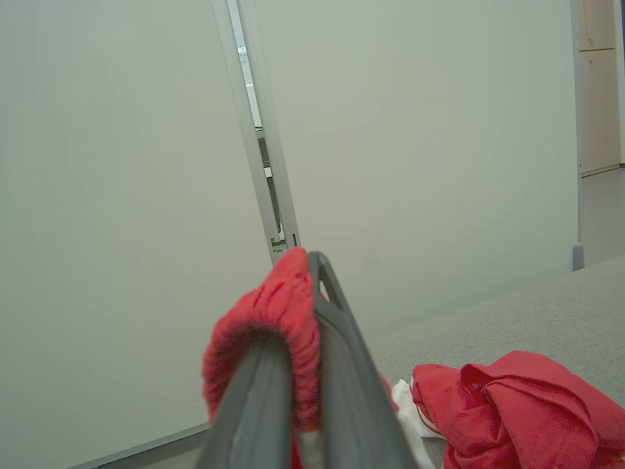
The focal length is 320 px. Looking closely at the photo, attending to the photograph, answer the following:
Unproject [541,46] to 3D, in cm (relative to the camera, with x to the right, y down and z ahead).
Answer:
(64.5, -53.0, 90.7)

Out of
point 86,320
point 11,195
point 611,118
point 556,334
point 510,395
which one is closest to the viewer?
point 510,395

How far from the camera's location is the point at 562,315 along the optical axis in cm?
46.2

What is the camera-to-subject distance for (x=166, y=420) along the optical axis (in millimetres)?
777

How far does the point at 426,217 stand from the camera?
894mm

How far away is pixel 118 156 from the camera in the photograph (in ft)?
2.150

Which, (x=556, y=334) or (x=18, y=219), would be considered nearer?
(x=556, y=334)

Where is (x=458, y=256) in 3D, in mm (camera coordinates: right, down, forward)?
(421, 66, 947)

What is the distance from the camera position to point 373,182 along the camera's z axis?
83.3cm

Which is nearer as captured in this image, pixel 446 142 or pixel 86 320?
pixel 86 320

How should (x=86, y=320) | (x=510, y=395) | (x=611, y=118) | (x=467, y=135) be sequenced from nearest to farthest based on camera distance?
1. (x=510, y=395)
2. (x=86, y=320)
3. (x=467, y=135)
4. (x=611, y=118)

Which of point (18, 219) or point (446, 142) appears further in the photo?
point (446, 142)

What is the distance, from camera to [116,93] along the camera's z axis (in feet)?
2.084

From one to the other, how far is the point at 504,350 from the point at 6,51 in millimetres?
983

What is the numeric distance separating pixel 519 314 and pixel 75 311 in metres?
0.859

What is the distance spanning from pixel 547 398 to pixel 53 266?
838 millimetres

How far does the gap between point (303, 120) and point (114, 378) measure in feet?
2.487

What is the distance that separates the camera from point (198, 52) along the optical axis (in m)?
0.670

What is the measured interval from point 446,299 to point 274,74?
0.773 m

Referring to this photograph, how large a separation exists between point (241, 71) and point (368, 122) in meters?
0.325

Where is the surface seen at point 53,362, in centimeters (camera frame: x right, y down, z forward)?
(-58.6, 29.1, 67.7)

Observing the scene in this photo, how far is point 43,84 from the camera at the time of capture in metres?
0.589

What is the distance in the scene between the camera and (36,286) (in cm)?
64.5
